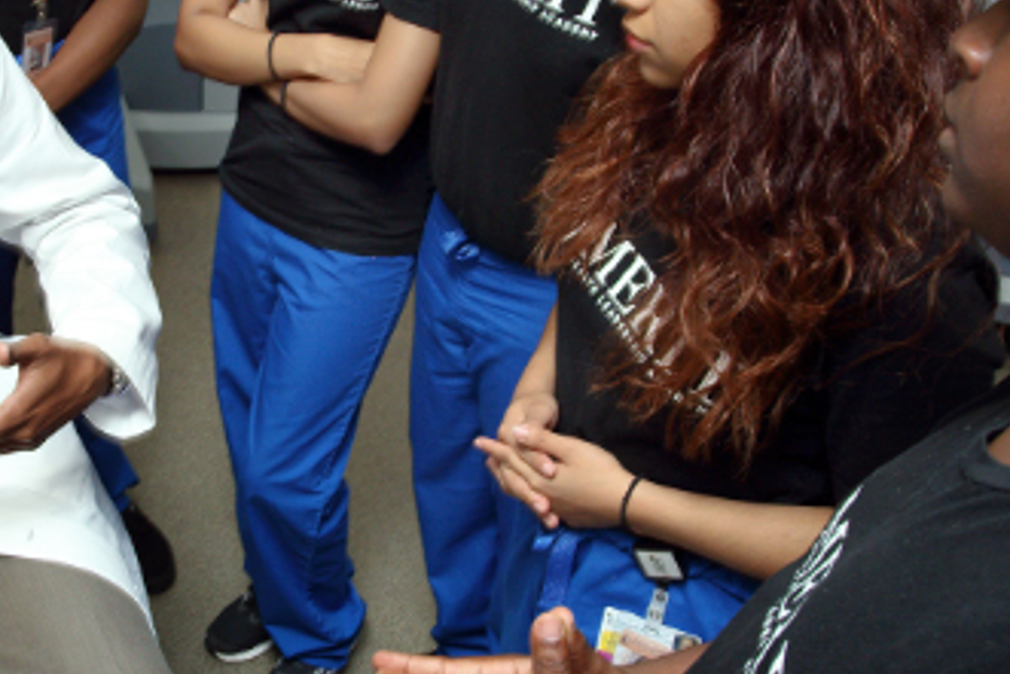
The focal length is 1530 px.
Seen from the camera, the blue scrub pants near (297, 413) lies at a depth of 2.07 meters.
